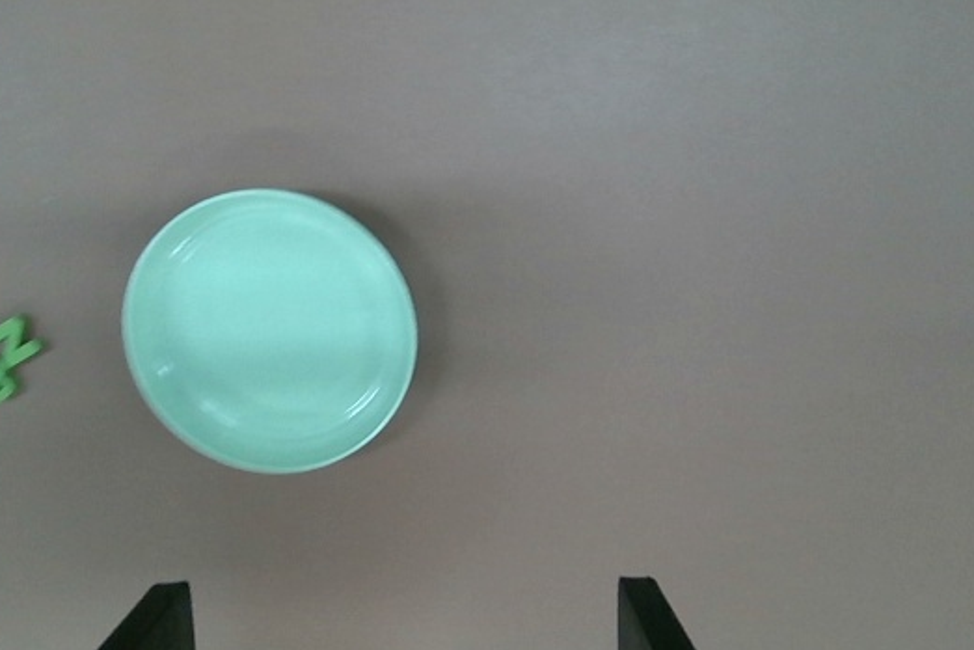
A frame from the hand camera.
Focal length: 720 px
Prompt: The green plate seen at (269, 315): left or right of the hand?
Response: left

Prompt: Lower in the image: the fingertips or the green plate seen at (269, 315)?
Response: the fingertips

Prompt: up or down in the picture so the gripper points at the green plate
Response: up

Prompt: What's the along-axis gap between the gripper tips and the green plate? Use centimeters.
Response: 35.0 cm

